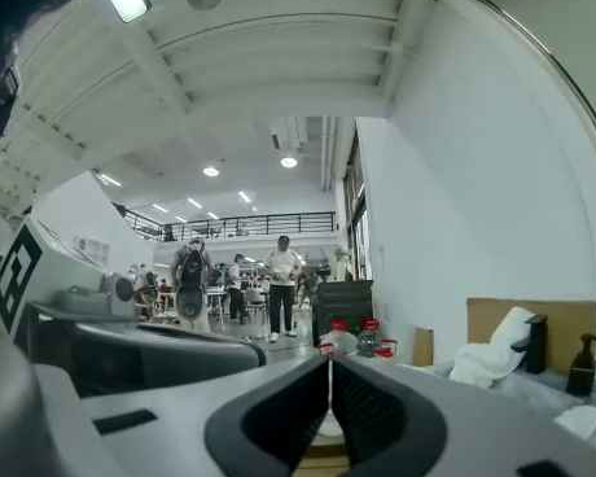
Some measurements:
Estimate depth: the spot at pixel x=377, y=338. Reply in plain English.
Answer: Depth: 121 centimetres.
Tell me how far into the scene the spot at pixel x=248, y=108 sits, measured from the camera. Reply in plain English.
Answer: Roughly 162 centimetres from the viewpoint.
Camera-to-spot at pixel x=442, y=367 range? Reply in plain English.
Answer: The depth is 45 centimetres.
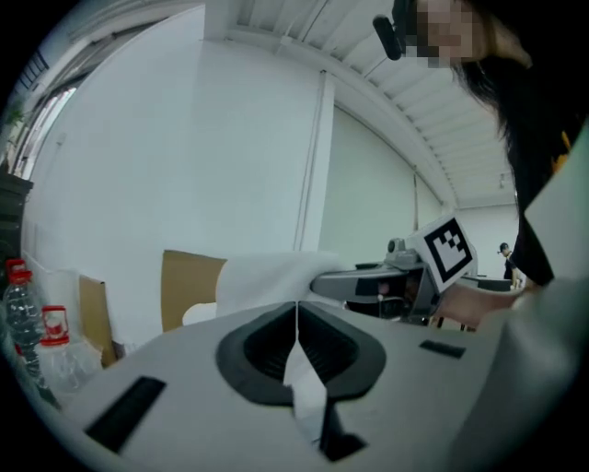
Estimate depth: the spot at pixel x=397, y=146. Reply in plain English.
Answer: Depth: 139 centimetres.
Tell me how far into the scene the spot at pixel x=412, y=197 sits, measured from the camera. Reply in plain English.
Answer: Roughly 160 centimetres from the viewpoint.
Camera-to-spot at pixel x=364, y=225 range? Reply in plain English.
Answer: The depth is 114 centimetres.
